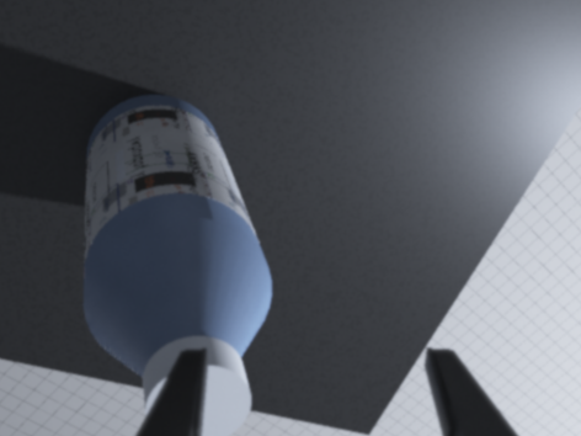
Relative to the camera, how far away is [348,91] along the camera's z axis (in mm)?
358

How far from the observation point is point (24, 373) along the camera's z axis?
0.395 meters

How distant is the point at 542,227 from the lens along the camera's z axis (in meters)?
0.431

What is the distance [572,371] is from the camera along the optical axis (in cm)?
49.7

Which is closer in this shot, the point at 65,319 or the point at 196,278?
the point at 196,278

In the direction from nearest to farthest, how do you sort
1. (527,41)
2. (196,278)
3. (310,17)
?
(196,278) < (310,17) < (527,41)

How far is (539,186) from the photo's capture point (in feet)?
1.364

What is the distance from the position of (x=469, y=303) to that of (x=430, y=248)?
0.181 ft

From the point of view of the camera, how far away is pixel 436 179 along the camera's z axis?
39.4cm

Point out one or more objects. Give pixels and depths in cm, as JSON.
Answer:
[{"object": "bottle", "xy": [171, 253], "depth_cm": 22.4}]

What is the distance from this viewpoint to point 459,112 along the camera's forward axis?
378mm

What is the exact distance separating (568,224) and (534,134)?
0.230 ft

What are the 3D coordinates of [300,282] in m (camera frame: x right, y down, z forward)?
(0.006, 0.036, 0.406)

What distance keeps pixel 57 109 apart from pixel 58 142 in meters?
0.016

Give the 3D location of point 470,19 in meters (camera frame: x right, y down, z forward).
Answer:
(0.087, -0.097, 0.355)

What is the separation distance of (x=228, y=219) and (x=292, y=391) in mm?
229

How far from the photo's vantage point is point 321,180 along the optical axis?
0.378 metres

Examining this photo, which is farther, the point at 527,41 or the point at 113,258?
the point at 527,41
